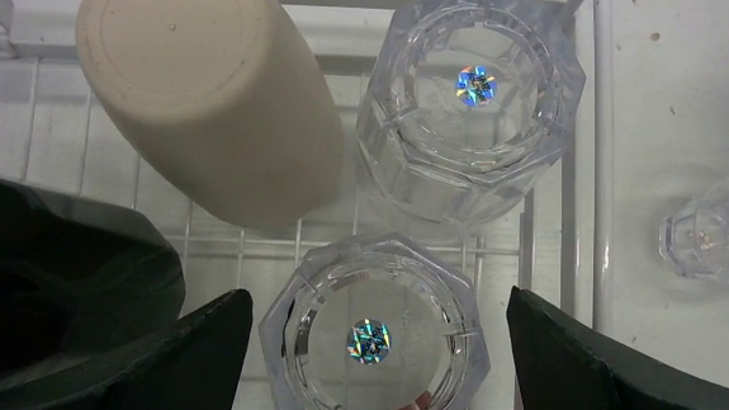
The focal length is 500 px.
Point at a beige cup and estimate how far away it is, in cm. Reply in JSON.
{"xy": [198, 65], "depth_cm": 12.5}
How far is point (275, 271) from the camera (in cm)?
27.1
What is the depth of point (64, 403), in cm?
7.6
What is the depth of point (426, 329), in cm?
14.0
